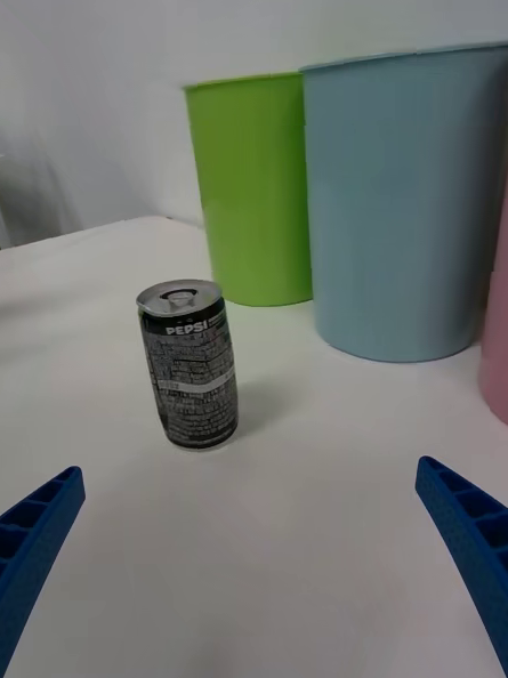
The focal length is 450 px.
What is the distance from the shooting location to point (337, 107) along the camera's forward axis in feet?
1.009

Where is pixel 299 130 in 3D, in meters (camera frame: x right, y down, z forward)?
(0.042, -0.190, 0.411)

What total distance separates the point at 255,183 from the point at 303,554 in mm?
333

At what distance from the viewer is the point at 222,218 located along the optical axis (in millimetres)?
468

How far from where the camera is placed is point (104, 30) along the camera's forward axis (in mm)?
858

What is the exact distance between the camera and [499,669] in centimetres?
17.3

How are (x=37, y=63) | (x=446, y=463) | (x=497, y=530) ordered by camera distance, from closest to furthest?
(x=497, y=530) → (x=446, y=463) → (x=37, y=63)

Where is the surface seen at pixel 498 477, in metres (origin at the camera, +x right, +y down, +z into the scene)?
(0.141, 0.080, 0.257)

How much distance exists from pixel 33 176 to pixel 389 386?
1.694 meters

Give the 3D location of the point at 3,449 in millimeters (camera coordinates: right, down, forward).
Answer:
(-180, 80, 317)

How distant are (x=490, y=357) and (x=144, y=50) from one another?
0.783 m

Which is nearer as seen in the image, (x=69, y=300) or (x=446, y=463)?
(x=446, y=463)

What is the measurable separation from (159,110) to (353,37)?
0.449m

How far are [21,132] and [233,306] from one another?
4.851 ft

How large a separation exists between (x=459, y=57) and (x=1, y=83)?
1746 mm

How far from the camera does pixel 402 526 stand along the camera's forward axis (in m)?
0.234

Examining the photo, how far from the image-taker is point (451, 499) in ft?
0.398

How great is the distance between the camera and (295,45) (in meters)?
0.531

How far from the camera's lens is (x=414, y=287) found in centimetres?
34.2

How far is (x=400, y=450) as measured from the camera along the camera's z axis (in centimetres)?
28.5

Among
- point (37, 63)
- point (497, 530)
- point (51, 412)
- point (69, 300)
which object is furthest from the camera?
point (37, 63)

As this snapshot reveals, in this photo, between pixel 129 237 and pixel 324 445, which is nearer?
pixel 324 445

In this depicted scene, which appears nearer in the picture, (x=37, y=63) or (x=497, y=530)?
(x=497, y=530)
